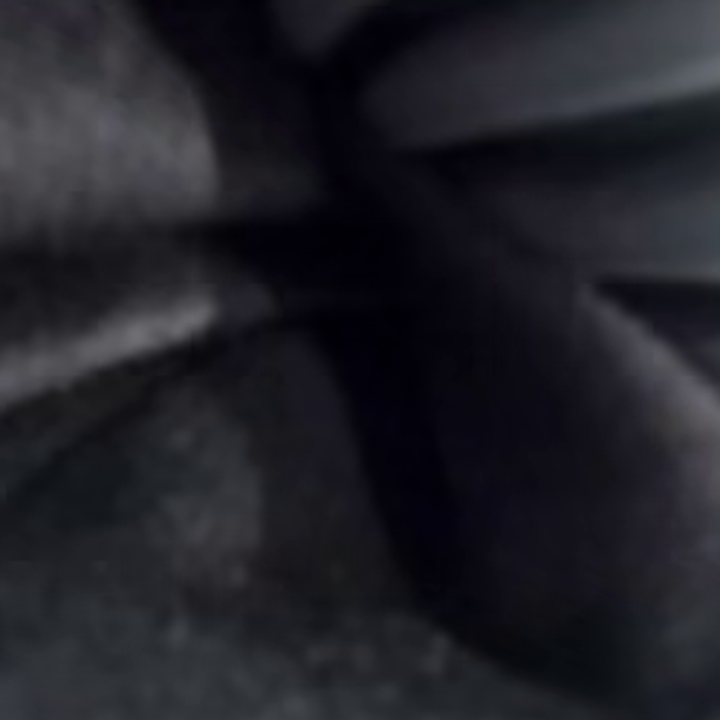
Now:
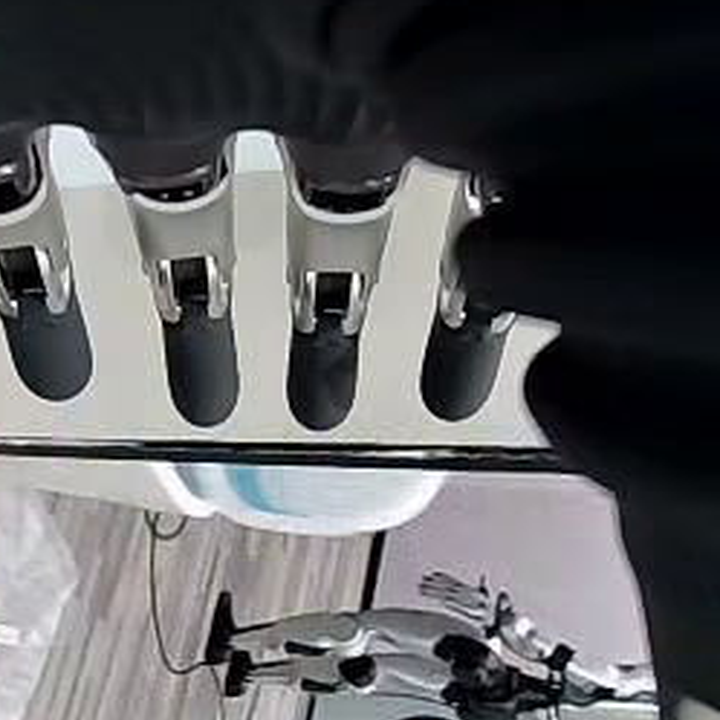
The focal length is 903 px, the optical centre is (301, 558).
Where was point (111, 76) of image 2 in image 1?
moved
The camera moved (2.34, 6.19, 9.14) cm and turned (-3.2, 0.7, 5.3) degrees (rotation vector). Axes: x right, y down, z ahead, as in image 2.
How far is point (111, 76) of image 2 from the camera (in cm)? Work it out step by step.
Match in image 1: it moved, so can't triangulate
Depth: about 8.2 cm
